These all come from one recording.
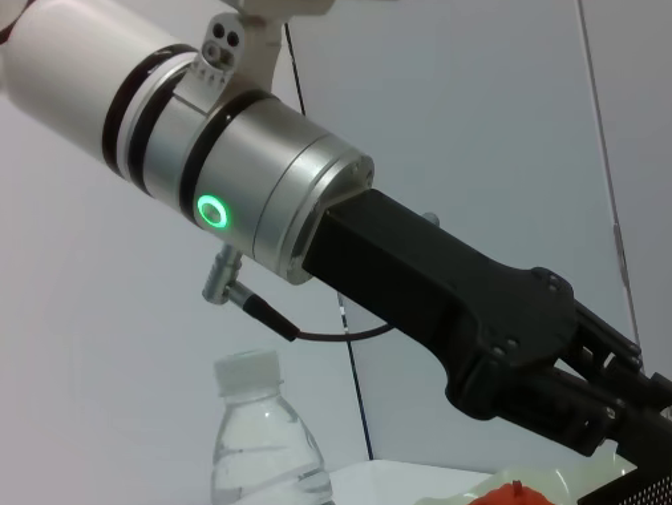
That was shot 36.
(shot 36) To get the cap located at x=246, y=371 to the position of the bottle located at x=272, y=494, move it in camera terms 1.4 cm right, 6.0 cm down and 0.4 cm back.
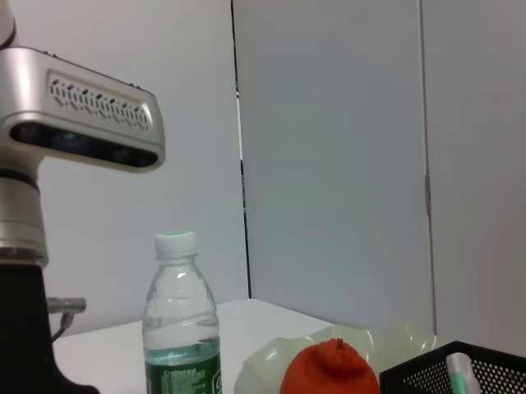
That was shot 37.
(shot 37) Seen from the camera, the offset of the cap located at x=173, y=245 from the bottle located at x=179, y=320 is 0.6 cm left, 5.6 cm up and 0.2 cm forward.
